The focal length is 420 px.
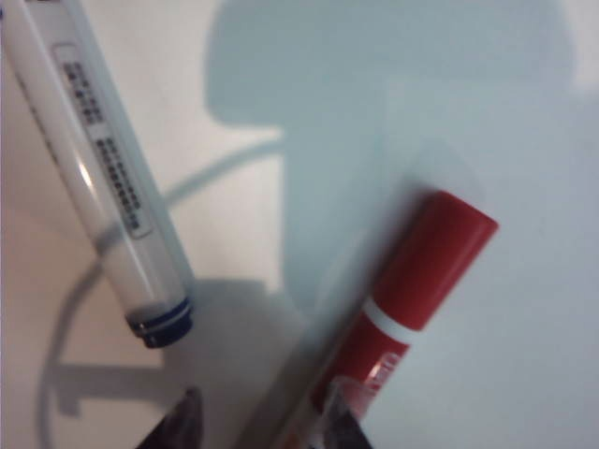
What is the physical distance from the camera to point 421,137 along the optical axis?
4.16 inches

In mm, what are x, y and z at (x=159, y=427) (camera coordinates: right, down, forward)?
(-28, 39, 81)

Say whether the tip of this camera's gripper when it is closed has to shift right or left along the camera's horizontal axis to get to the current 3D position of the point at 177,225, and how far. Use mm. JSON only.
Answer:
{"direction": "left", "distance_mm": 25}

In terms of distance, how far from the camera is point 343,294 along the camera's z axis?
4.68 inches

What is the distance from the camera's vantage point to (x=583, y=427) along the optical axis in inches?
5.02

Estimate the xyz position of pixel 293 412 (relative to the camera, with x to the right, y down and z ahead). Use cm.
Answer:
(-0.3, 5.7, 12.8)

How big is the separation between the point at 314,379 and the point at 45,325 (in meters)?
0.08

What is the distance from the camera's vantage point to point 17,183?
0.11 meters

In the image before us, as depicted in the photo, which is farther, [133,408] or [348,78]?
[133,408]

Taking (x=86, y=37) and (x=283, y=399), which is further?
(x=283, y=399)

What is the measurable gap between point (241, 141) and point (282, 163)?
0.038 feet

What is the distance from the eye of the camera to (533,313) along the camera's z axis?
118 mm

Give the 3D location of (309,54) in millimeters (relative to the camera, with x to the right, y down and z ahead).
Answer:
(1, -40, 102)

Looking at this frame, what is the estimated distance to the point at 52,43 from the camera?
91 mm

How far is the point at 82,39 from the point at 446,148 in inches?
3.56

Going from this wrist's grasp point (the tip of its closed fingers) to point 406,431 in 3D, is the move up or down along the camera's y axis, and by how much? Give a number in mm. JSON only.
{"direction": "down", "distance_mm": 27}

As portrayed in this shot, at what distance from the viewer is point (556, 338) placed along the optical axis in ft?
0.39

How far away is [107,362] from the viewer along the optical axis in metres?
0.13

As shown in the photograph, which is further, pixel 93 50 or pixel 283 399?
pixel 283 399

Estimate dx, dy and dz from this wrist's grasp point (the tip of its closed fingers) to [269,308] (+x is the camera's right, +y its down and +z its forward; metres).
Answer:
(-0.001, -0.013, 0.026)

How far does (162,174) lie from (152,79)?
2.4cm

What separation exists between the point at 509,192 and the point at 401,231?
0.03 m

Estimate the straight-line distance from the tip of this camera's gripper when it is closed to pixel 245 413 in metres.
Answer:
0.04

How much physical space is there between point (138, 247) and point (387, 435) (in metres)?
0.09

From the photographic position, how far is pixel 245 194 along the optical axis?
0.368ft
